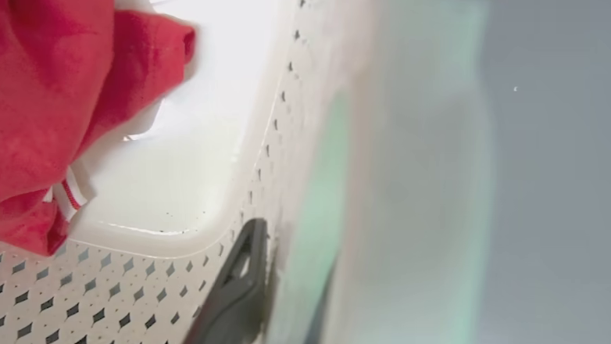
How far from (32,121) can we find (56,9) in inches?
2.11

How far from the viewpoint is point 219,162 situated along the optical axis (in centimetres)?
24.8

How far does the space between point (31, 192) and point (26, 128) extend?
1.49 inches

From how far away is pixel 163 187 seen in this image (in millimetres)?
252

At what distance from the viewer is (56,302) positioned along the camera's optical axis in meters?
0.214

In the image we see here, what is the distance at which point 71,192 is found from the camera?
0.247m

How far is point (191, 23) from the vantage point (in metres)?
0.226

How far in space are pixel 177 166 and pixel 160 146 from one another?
0.016 meters

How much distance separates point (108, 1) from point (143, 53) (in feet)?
0.095

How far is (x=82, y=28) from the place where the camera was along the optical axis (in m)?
0.181

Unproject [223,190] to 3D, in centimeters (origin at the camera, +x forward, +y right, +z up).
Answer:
(25.3, -5.4, -1.2)

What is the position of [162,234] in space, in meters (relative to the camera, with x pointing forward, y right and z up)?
(0.260, -0.100, -0.043)

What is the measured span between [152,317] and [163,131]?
0.376 feet

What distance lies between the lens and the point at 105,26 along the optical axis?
18.9 centimetres

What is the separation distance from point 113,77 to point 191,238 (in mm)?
113

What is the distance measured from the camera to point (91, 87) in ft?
0.602

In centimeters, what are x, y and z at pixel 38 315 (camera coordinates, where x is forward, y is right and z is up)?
(20.4, -15.1, -8.1)

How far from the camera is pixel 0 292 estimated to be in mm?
208
